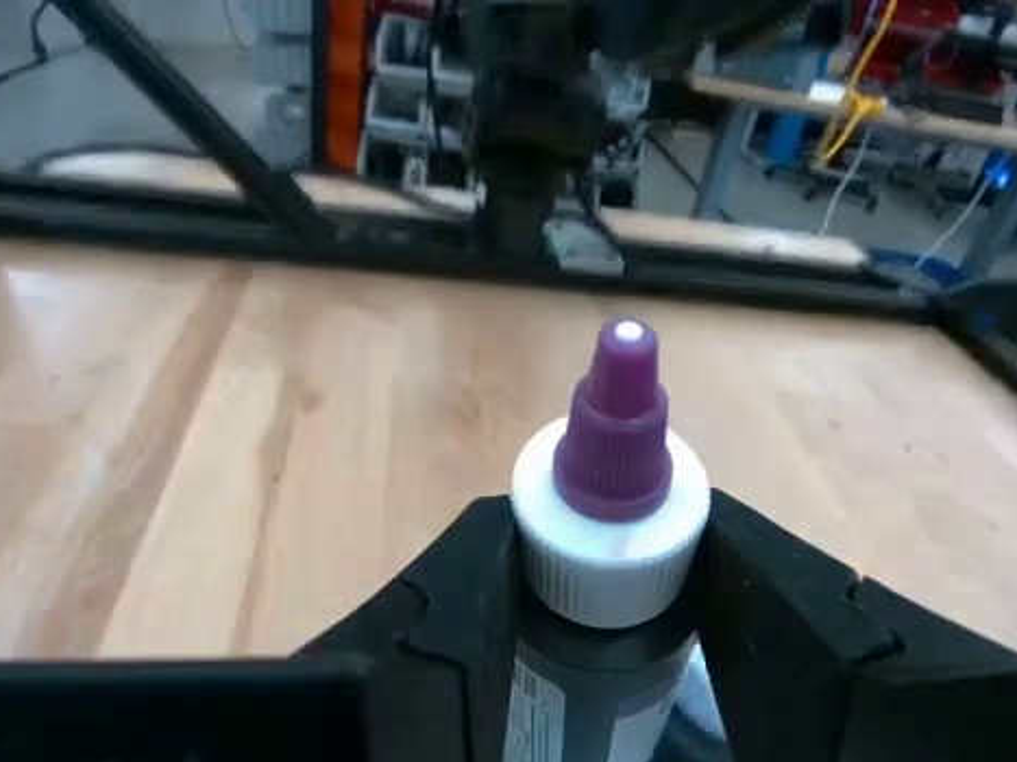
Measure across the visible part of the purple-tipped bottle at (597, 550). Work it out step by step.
Actual size ≈ 2.1 cm
Edges: (524, 549), (692, 553)
Apparent size = √((692 − 524)² + (553 − 549)²) = 168 px
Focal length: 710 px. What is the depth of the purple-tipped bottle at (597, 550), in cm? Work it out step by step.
Depth = focal length × actual size ÷ apparent size = 710 × 2.1 ÷ 168 = 8.9 cm
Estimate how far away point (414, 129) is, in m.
2.074
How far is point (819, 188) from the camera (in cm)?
383.4
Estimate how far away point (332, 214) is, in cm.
50.4
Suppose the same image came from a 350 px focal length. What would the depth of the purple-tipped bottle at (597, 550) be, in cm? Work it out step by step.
Depth = focal length × actual size ÷ apparent size = 350 × 2.1 ÷ 168 = 4.4 cm
